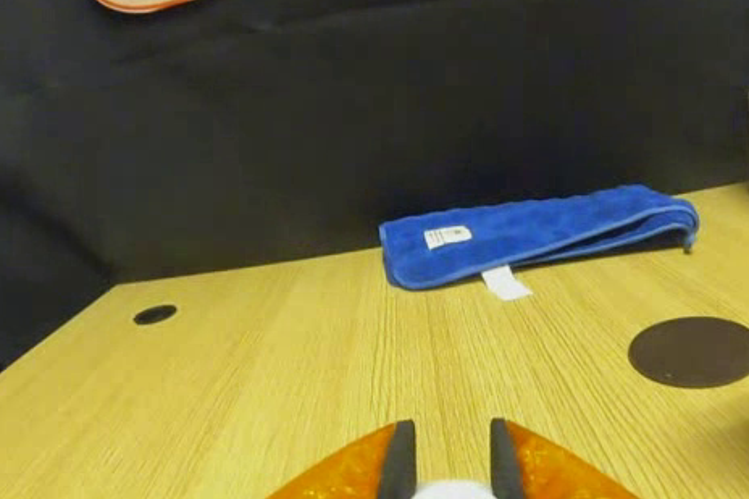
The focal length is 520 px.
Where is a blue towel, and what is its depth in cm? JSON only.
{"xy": [449, 244], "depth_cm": 57.2}
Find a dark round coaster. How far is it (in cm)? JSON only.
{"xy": [693, 352], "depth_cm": 31.8}
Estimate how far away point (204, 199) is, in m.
0.619
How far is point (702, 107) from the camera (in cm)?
57.6
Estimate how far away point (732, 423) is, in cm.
23.8
